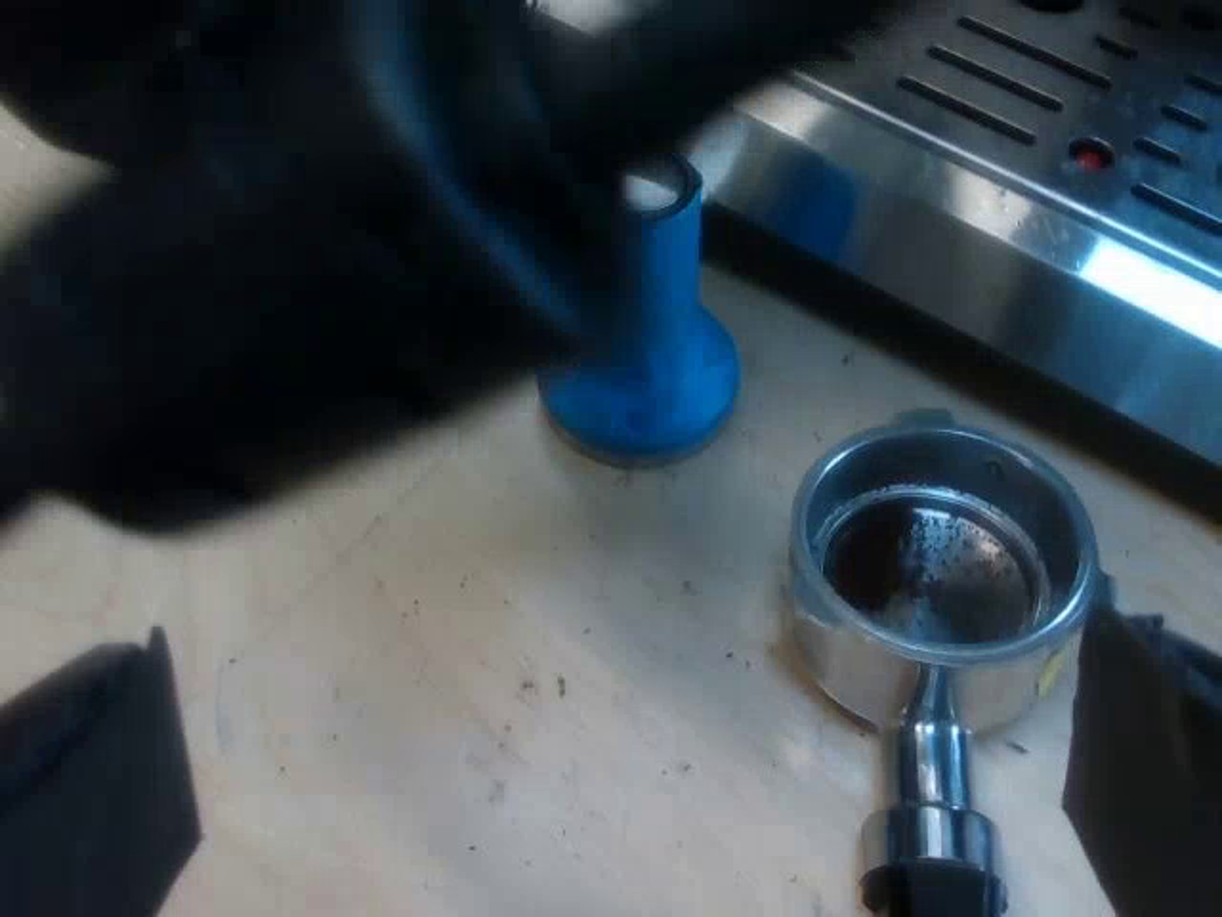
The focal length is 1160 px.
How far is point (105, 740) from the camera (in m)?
0.086
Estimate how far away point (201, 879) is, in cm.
22.6
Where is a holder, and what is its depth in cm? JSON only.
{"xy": [946, 574], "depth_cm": 24.7}
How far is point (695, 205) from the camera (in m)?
0.242
